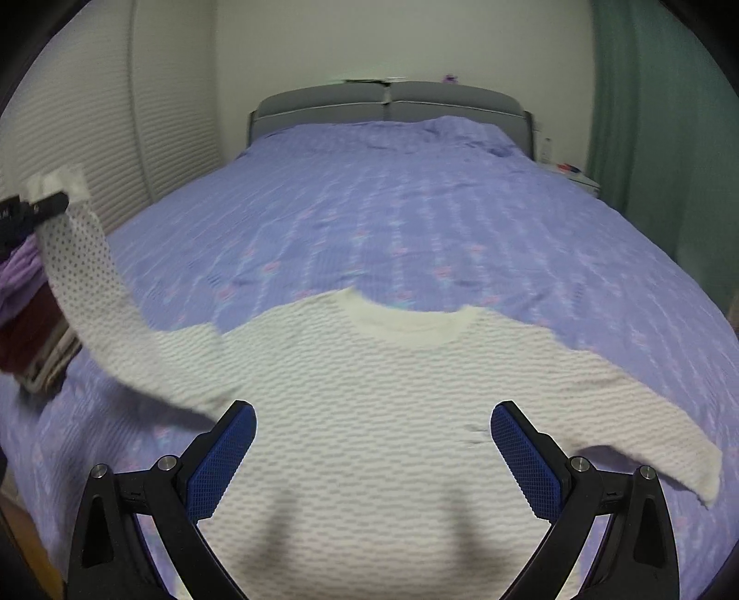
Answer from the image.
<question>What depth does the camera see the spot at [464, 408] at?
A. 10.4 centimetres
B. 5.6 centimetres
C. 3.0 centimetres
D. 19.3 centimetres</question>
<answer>D</answer>
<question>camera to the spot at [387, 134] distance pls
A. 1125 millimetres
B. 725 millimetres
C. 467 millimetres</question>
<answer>A</answer>
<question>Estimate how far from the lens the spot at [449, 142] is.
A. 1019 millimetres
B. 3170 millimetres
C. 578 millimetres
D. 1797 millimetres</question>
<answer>A</answer>
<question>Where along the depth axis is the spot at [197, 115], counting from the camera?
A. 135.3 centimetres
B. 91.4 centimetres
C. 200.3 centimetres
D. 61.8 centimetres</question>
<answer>A</answer>
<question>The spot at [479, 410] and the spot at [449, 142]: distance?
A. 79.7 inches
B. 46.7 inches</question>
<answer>B</answer>
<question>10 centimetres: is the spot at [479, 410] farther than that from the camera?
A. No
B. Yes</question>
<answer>B</answer>
